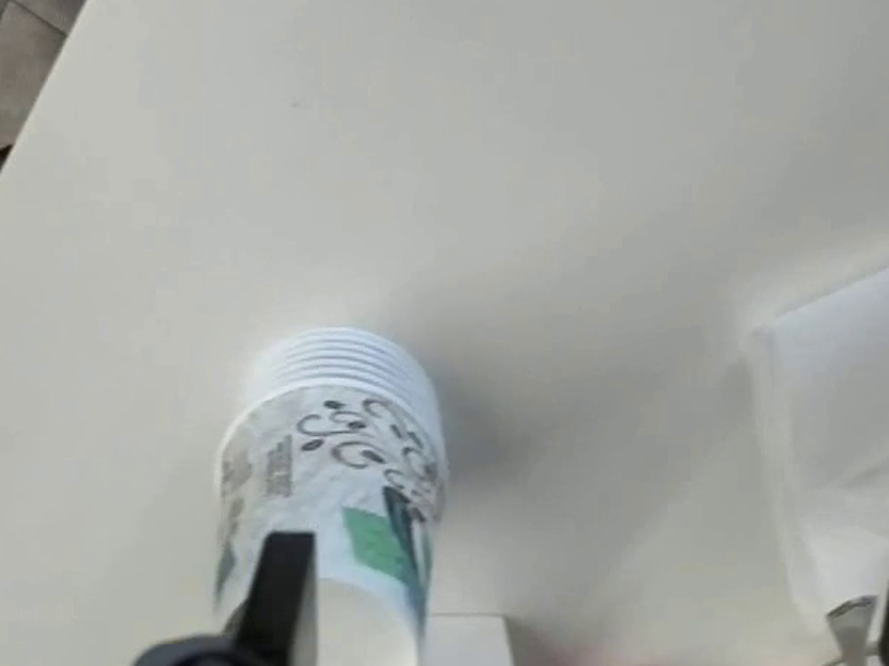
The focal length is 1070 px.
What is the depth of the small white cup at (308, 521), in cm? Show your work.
True size ≈ 6.8 cm
Opposite edges: (221, 513), (430, 534)
Size in pixels = √((430 − 221)² + (534 − 513)²) = 210 px
Distance = focal length × true size ÷ size in pixels = 1070 × 6.8 ÷ 210 = 34.6 cm
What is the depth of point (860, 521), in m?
0.480
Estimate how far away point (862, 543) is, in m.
0.485
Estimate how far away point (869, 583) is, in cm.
49.4
